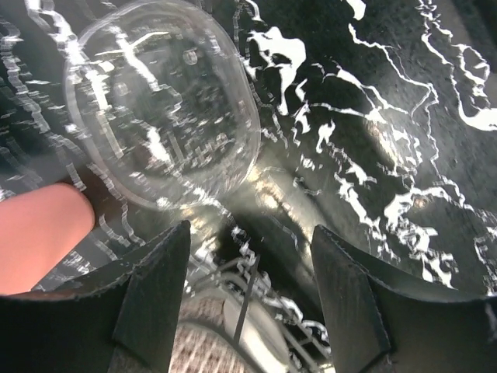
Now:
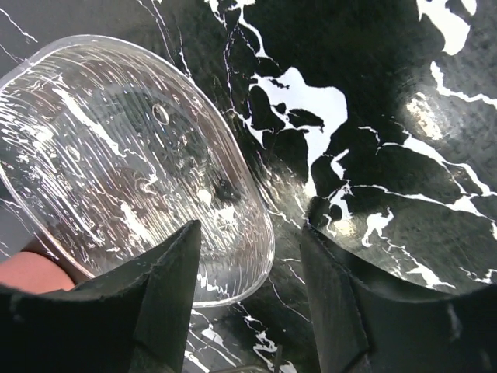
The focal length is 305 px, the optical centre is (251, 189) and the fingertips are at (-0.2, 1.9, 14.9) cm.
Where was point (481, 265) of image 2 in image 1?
[390, 161]
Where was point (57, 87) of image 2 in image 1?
[121, 37]
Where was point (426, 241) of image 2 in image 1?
[356, 144]
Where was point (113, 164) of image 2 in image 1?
[150, 97]
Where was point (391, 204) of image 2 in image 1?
[333, 117]
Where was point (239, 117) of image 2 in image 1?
[241, 59]
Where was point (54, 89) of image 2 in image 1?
[118, 40]
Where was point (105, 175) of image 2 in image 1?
[142, 106]
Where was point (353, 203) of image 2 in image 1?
[310, 118]
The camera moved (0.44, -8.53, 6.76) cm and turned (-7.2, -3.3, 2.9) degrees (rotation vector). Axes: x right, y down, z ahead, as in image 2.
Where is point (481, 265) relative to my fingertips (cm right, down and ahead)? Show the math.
Same point in image 1: (390, 161)
Lens distortion: small
Corrected for the turn = (390, 161) rotated by (7.2, 3.3, -2.9) degrees = (412, 112)
Shift in y = 112 - 265 = -153 px
Pixels from centre = 112 - 189 = -77 px
Depth = (focal length * move down - pixels from centre * move ahead) / shift = (305 * (-8.53) - (-77) * 6.76) / (-153) = (-2601.65 - (-520.52)) / (-153) = -2081.13 / (-153) = 13.6 cm
Right of the camera = (x - centre x) * depth / focal length = (481 - 251) * 13.6 / 305 = 10.3 cm
Down from the camera = (y - centre y) * depth / focal length = (265 - 189) * 13.6 / 305 = 3.4 cm
Offset = (right, down, depth) - fingertips = (10.3, 3.4, 13.6) - (-0.2, 1.9, 14.9) = (10.5, 1.5, -1.3) cm
Would closing now pinch that exact spot? no
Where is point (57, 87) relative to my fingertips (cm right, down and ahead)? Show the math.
Same point in image 1: (121, 37)
Lens distortion: small
Corrected for the turn = (121, 37) rotated by (7.2, 3.3, -2.9) degrees = (124, -3)
Shift in y = -3 - 87 = -90 px
Pixels from centre = -3 - 189 = -192 px
Depth = (focal length * move down - pixels from centre * move ahead) / shift = (305 * (-8.53) - (-192) * 6.76) / (-90) = (-2601.65 - (-1297.92)) / (-90) = -1303.73 / (-90) = 14.5 cm
Right of the camera ~ -9.4 cm
Down from the camera ~ -4.9 cm
Offset = (right, down, depth) - fingertips = (-9.4, -4.9, 14.5) - (-0.2, 1.9, 14.9) = (-9.2, -6.8, -0.4) cm
Would closing now pinch that exact spot? no
